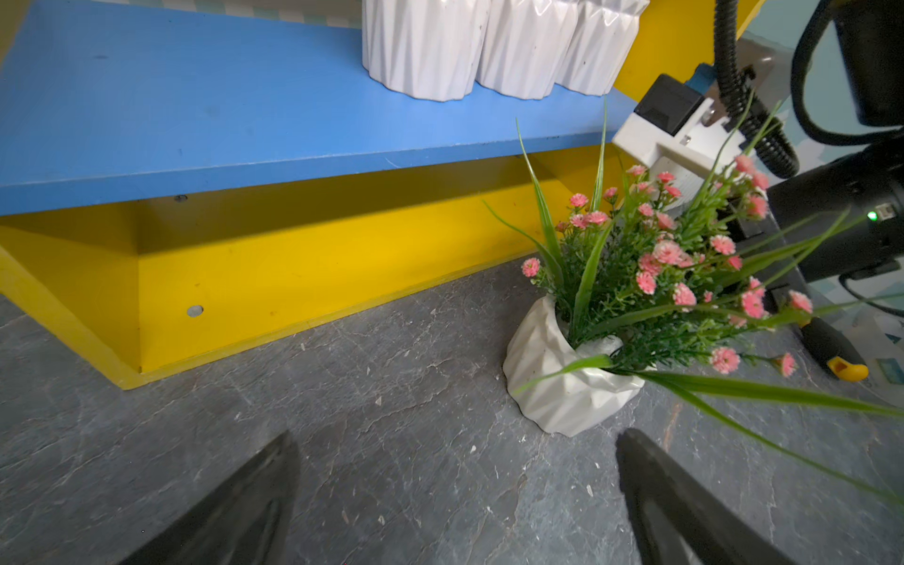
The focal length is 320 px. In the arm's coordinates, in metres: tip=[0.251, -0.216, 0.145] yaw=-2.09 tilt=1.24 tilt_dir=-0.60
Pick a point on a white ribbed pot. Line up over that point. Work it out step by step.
White ribbed pot: pixel (572, 401)
Where the gripper would land: (404, 525)
Gap right in the image ~ 0.101 m
Gap up in the image ~ 0.059 m
Image right, in the arm's axes = (cos(yaw), sin(yaw)) = (cos(-2.09), sin(-2.09)) = (-0.496, -0.868)
Image up, in the arm's axes = (-sin(yaw), cos(yaw)) = (0.868, -0.496)
Move = gap right * image right + gap up * image up = 0.101 * (-0.496, -0.868) + 0.059 * (0.868, -0.496) = (0.001, -0.117) m
New position = tip + move = (0.251, -0.216) + (0.001, -0.117) = (0.252, -0.333) m
Distance to move = sqrt(0.001**2 + (-0.117)**2) = 0.117 m
Lined up before the move (within 0.02 m)? 0.117 >= 0.02, so no
